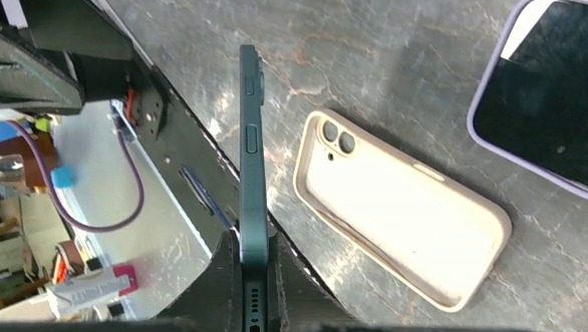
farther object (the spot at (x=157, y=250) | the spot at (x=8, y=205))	the spot at (x=8, y=205)
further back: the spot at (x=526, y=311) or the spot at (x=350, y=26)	the spot at (x=350, y=26)
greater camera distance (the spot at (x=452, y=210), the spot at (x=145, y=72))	the spot at (x=145, y=72)
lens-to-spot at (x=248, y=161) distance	5 inches
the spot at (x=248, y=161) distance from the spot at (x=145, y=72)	16 inches
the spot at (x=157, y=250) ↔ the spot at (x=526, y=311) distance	19 inches
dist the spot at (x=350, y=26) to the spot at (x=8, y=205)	256 inches
